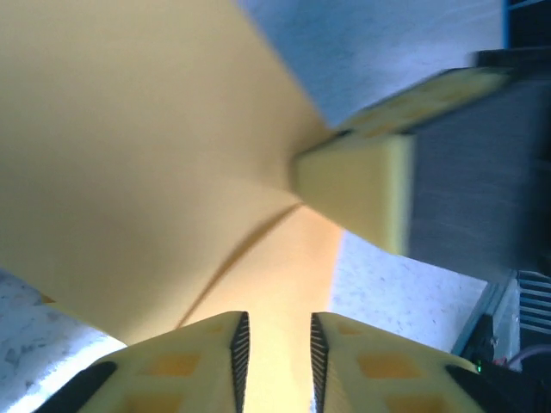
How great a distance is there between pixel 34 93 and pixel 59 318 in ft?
0.204

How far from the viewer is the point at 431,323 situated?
30.2 centimetres

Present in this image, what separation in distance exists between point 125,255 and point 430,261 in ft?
0.302

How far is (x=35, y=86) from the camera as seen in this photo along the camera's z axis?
86 mm

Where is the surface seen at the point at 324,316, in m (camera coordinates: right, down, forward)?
(0.012, 0.028, 0.084)

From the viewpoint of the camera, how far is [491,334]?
0.429 m

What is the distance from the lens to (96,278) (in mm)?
99

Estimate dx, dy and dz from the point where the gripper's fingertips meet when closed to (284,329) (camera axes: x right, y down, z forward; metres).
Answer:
(0.003, 0.025, 0.067)

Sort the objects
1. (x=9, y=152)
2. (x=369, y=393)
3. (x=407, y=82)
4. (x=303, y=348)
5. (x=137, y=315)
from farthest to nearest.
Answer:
1. (x=407, y=82)
2. (x=303, y=348)
3. (x=137, y=315)
4. (x=9, y=152)
5. (x=369, y=393)

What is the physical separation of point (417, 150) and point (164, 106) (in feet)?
0.263

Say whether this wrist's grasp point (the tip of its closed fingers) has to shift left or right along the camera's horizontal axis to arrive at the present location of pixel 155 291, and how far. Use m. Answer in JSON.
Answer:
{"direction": "left", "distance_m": 0.042}

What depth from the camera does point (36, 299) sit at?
91mm

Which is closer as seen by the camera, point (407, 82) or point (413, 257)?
point (413, 257)

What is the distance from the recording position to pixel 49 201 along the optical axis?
89 millimetres

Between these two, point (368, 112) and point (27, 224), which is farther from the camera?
point (368, 112)

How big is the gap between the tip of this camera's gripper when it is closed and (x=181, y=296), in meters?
0.044

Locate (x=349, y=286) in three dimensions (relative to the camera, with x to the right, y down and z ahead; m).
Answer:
(0.044, 0.048, 0.202)

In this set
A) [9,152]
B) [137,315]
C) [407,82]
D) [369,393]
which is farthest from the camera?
[407,82]

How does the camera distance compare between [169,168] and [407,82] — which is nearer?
[169,168]

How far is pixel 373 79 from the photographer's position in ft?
0.693

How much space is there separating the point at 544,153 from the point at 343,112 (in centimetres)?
11.9

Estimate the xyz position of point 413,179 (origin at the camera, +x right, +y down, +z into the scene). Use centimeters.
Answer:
(3.6, -0.7, 8.6)

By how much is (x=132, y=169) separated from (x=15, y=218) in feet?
0.107

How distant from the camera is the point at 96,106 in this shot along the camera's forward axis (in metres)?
0.097

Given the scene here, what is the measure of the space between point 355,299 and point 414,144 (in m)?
0.146

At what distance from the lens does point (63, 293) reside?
9.4cm

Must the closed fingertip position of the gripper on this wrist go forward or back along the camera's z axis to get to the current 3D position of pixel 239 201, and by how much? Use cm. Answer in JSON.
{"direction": "forward", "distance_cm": 4.5}
